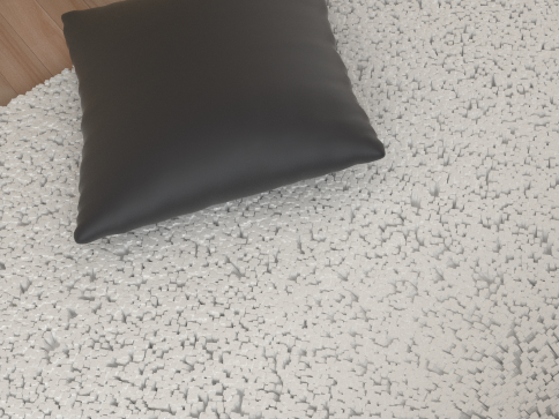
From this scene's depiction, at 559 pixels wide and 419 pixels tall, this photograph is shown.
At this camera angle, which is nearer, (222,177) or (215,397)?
(215,397)

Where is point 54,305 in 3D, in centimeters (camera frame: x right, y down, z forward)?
(-40, 17, 186)

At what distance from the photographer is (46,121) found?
212 centimetres

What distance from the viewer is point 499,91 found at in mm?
1992

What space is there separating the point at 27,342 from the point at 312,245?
0.53m

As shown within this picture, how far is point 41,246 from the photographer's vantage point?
6.34ft

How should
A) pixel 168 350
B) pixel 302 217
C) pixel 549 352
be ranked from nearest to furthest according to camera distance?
pixel 549 352 → pixel 168 350 → pixel 302 217

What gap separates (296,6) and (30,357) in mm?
824

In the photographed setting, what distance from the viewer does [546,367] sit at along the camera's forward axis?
1.64 m

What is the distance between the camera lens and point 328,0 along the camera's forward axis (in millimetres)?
2231

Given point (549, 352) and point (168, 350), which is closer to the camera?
point (549, 352)

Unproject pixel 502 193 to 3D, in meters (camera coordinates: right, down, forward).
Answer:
(0.41, -0.03, 1.86)

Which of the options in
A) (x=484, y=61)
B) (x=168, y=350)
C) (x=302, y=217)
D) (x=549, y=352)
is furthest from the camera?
(x=484, y=61)

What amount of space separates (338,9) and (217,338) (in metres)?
0.83

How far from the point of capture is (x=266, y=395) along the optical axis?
5.52 ft

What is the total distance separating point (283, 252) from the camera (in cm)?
185

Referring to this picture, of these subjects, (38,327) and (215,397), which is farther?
(38,327)

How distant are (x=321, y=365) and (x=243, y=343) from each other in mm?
141

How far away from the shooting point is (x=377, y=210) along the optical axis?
1.87 metres

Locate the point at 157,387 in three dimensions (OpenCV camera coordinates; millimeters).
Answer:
(-201, 293, 1724)

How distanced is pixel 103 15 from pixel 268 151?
0.54 m

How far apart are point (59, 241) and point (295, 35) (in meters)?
0.59

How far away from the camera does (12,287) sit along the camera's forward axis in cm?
190
